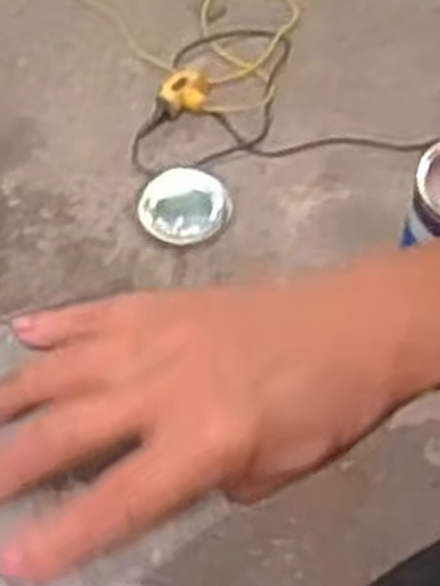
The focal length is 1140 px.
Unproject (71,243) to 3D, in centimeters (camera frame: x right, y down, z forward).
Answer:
(-23.2, -7.8, 177.6)

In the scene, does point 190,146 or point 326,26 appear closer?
point 190,146

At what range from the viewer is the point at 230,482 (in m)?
0.388

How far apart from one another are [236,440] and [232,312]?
51 mm

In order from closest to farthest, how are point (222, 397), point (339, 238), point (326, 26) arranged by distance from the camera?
point (222, 397), point (339, 238), point (326, 26)

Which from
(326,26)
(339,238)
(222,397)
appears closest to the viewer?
(222,397)

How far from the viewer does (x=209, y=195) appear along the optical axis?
1.760 meters

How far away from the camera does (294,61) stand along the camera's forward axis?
2040 mm

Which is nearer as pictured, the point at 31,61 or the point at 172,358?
the point at 172,358

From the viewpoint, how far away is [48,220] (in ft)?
5.885

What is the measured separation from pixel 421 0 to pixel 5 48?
0.772 metres

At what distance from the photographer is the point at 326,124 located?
1.959 meters

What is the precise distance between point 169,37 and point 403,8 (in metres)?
0.444

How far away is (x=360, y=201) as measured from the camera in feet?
6.163

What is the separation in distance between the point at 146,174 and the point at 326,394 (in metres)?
1.492

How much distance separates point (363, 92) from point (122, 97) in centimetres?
41.8

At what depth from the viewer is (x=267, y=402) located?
0.387 m

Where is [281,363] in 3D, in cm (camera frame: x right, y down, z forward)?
(2.1, 2.5, 39.8)

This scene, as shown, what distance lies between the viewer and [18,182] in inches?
71.89

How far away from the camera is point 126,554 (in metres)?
0.393

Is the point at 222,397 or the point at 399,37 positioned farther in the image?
the point at 399,37

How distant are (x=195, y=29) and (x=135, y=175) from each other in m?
0.342

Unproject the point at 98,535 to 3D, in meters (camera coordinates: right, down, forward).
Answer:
(-0.042, 0.085, 0.393)
